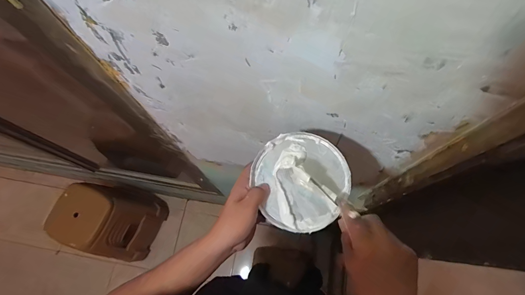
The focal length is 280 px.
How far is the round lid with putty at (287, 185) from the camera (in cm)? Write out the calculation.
Opposite edges: (249, 182), (351, 182)
True size ≈ 16.1 cm
Size in pixels = 351 - 249 = 102 px
Distance from the camera = focal length · true size / size in pixels = 280 · 16.1 / 102 = 44.2 cm
